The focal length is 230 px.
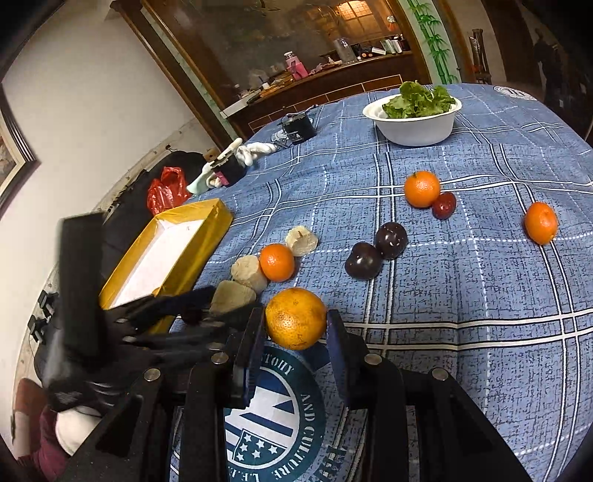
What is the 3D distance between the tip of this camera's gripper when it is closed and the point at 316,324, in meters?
0.02

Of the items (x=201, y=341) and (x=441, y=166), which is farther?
(x=441, y=166)

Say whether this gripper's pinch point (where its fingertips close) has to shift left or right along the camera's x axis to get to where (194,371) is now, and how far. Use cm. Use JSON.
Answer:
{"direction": "left", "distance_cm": 3.5}

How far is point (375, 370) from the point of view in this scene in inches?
2.70

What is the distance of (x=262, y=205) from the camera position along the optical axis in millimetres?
324

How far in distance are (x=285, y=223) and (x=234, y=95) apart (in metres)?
1.51

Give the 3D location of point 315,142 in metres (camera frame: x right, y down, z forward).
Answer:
(0.041, -0.209, 0.381)

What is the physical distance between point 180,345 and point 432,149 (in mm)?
315

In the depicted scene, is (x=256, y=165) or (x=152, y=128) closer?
(x=256, y=165)

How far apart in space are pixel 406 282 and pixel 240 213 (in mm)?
268

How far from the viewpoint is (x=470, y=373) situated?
0.09 meters

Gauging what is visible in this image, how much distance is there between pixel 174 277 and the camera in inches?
9.72

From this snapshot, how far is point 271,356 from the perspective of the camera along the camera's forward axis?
0.16 m

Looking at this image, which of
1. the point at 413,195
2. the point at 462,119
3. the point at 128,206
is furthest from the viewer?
the point at 128,206

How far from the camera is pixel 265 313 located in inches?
4.69

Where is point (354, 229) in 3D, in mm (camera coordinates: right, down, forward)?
(58, -25, 207)

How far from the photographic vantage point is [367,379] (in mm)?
69

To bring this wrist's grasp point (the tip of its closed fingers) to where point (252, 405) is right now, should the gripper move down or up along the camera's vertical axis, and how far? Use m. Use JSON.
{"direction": "down", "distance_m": 0.073}

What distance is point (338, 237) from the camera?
0.686ft

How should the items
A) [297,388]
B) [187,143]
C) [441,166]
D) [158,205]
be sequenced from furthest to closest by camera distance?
[187,143]
[158,205]
[441,166]
[297,388]

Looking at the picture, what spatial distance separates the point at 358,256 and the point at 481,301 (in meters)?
0.10

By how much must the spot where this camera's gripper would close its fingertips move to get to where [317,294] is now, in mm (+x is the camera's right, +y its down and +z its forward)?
(18, -5, 51)

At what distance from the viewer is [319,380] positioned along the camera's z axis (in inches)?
5.25

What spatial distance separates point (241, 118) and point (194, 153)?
420 mm

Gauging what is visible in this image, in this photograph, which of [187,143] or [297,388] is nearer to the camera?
[297,388]

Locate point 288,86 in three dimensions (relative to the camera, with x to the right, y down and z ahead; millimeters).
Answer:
(-26, -886, 952)

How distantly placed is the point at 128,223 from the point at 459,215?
1.38m
